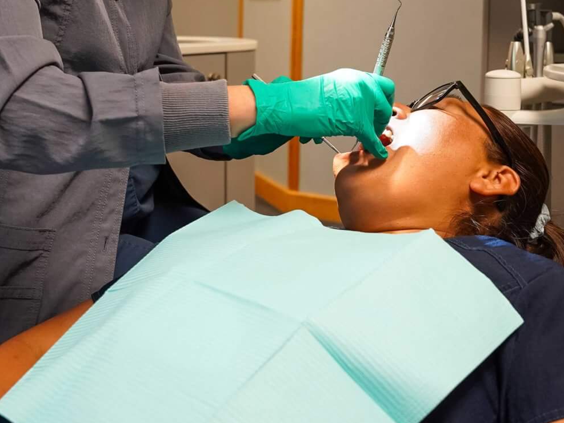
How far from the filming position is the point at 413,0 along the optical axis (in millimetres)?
4137

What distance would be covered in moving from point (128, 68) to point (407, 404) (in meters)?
0.71

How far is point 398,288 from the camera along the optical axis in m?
0.97

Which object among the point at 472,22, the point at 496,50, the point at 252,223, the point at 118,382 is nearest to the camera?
the point at 118,382

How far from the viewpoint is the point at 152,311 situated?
96 cm

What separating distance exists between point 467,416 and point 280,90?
0.47m

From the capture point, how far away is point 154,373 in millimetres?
898

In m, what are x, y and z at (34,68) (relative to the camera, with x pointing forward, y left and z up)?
(1.10, 0.27, 0.16)

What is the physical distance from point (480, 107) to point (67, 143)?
1.81 ft

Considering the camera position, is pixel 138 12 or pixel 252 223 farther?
pixel 138 12

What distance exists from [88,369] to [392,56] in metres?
3.53

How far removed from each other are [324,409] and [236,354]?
9 cm

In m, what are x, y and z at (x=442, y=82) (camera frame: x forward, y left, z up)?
(4.24, -0.69, 0.55)

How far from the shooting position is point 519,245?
128cm

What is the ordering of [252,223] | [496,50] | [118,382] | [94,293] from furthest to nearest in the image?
[496,50] > [94,293] > [252,223] > [118,382]

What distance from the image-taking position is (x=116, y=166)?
1.19 meters

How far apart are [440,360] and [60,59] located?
566mm

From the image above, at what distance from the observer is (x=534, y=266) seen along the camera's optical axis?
1053mm

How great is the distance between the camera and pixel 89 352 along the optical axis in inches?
36.9

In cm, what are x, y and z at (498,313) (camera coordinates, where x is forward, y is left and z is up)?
(97, -21, -10)

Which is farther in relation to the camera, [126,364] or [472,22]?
[472,22]

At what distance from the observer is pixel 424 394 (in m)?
0.91

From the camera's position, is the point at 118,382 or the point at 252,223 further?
the point at 252,223
